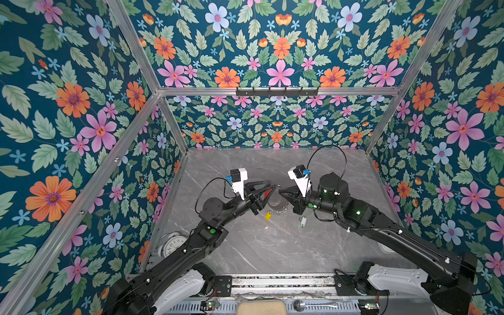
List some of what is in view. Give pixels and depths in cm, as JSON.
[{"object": "aluminium frame bar", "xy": [95, 188], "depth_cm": 59.4}, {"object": "black hook rack", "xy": [253, 93], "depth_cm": 93.6}, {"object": "aluminium frame horizontal bar back", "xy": [162, 92], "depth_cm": 94.5}]
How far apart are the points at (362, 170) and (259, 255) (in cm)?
75.6
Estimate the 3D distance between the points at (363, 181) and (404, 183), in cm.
18.7
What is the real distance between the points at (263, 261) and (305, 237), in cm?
21.6
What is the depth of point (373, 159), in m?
1.234
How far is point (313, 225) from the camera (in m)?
0.921
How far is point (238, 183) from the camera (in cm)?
56.8
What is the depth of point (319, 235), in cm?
88.6
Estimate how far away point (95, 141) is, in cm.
63.7
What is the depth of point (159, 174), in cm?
101.7
